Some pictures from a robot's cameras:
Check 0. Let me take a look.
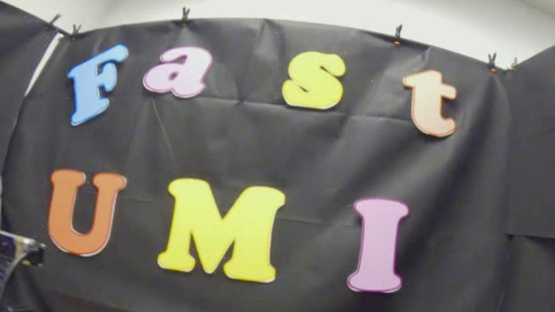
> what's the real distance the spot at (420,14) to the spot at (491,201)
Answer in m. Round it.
0.92 m
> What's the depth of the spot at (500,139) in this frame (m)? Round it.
0.89 m
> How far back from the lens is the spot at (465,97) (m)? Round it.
0.96 m
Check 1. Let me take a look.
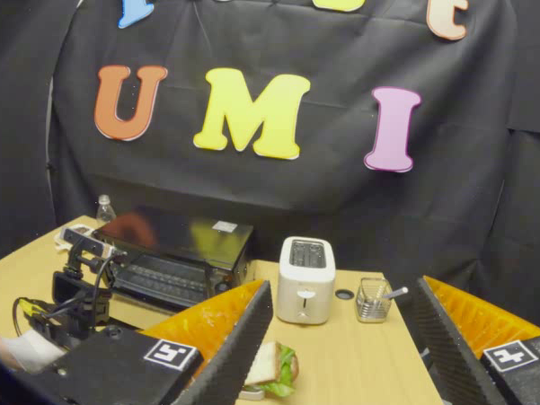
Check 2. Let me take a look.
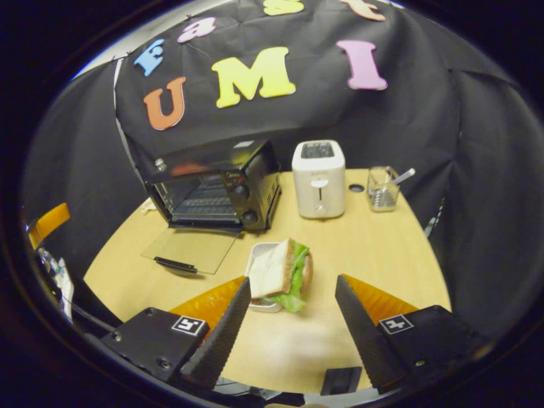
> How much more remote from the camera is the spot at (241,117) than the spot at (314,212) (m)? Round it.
0.24 m
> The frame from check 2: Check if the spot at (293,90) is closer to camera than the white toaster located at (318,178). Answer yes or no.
no
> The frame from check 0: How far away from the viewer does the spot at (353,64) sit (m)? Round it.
1.02 m
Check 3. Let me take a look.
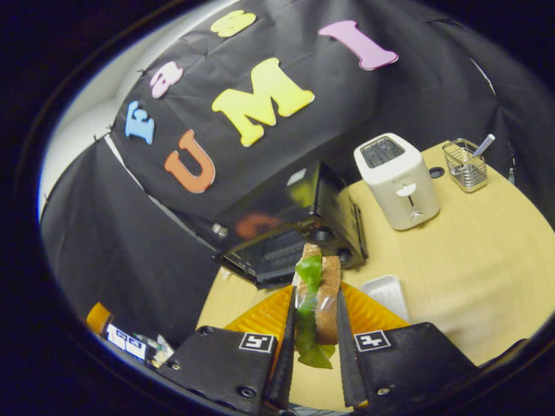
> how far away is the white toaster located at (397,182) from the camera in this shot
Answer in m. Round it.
0.27 m
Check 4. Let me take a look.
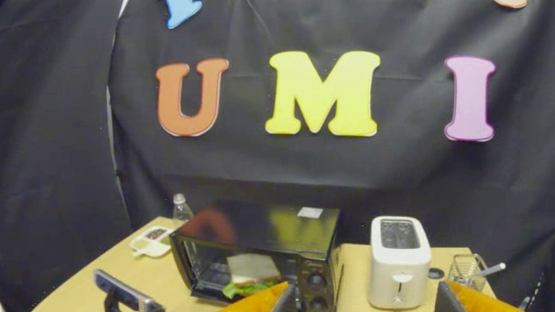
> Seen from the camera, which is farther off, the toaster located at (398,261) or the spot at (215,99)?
the spot at (215,99)
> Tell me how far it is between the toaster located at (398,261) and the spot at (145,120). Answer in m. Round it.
1.08 m
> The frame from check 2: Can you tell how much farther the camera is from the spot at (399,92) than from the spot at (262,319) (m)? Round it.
0.18 m
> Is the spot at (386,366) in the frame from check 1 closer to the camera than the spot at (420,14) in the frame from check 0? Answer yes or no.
yes
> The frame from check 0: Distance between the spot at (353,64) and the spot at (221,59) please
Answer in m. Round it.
0.45 m
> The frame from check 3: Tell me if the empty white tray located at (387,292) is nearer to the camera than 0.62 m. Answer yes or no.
yes
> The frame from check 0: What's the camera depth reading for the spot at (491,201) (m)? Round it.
0.83 m
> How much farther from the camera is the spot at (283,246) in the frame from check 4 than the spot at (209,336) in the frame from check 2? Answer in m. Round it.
0.43 m
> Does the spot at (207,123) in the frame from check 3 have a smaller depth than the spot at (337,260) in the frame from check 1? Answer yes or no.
yes
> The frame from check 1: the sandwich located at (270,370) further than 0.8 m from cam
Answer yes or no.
no
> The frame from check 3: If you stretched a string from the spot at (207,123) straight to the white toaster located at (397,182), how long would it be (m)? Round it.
0.77 m
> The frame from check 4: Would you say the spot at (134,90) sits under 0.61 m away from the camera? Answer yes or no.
no
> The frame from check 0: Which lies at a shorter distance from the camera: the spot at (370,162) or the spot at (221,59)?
the spot at (370,162)
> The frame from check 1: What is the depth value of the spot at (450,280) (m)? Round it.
0.91 m
